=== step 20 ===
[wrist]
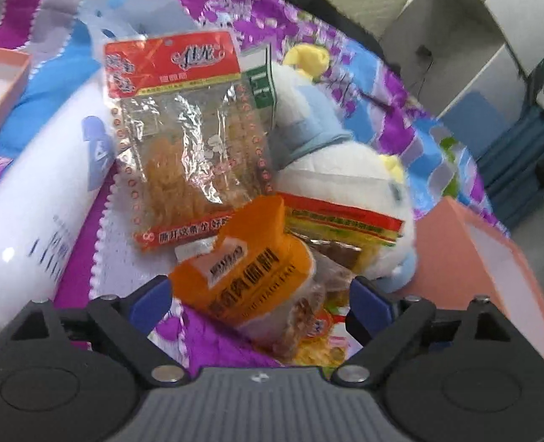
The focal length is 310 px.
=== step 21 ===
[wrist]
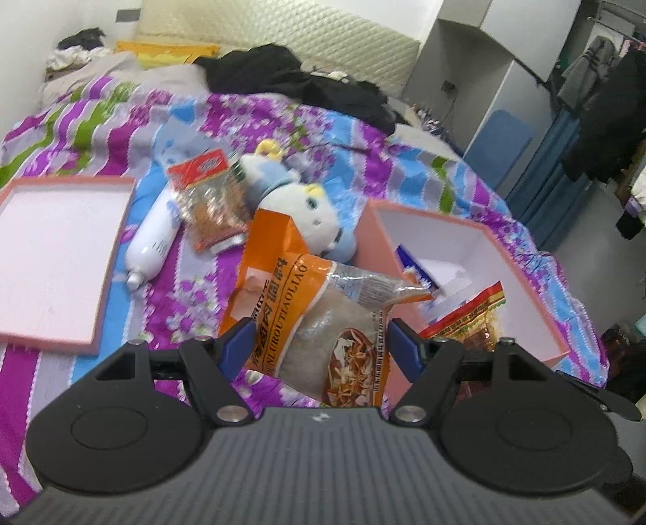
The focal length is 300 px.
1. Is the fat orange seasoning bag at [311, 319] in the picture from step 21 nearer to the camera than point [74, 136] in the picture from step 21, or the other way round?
The fat orange seasoning bag at [311, 319] in the picture from step 21.
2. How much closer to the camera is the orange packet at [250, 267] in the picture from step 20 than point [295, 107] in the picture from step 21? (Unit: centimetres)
54.5 cm.
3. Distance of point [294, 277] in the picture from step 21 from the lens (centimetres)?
14.0 cm.
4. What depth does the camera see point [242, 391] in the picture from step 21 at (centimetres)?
31.7 cm.
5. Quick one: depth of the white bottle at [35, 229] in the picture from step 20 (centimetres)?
11.9 cm.
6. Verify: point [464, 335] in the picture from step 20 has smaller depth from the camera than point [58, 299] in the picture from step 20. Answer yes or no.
Yes.
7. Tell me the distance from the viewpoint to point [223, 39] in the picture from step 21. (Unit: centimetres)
139.8 cm.
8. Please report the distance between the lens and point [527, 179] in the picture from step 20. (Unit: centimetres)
170.4 cm.
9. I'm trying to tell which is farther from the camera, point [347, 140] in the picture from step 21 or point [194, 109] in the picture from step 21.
Point [347, 140] in the picture from step 21.
